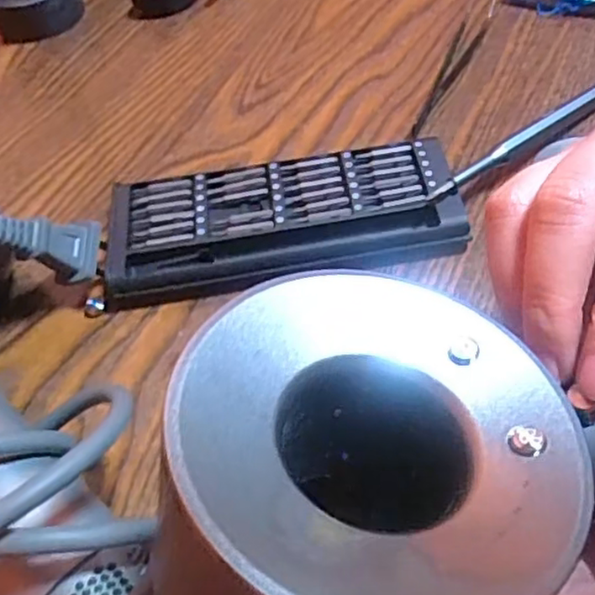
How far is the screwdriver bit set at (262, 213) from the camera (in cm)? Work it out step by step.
Edges: (106, 250), (459, 194)
Physical size ~ 16.3 cm
Apparent size = sqrt((459 - 106)**2 + (250 - 194)**2) = 357 px
Focal length ~ 660 px
Distance from the camera = focal length * physical size / apparent size = 660 * 16.3 / 357 = 30.1 cm
